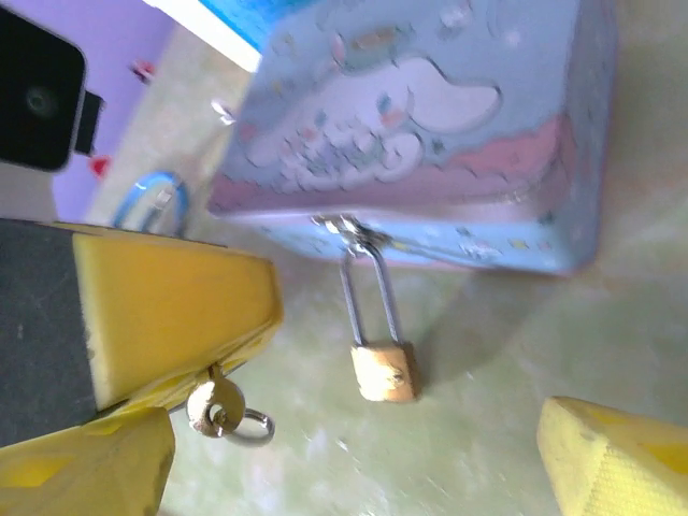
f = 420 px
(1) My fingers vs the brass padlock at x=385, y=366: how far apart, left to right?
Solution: Right by 1.5 centimetres
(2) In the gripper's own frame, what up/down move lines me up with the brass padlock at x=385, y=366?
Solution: Down by 5.0 centimetres
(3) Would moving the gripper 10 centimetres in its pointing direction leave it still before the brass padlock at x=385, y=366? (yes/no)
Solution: No
